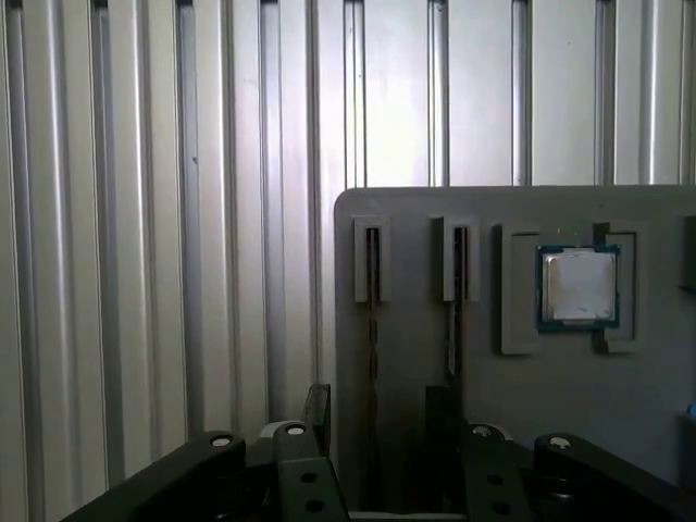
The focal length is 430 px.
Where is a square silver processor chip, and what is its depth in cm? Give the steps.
Location: (579, 276)
Endpoints: (579, 248), (579, 323)
Size in the image = 323 − 248 = 75 px
Physical size ≈ 3.3 cm
Distance = focal length × physical size / size in the image = 430 × 3.3 / 75 = 18.9 cm
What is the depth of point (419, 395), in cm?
19.9
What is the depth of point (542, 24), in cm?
19.8
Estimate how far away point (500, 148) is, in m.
0.200
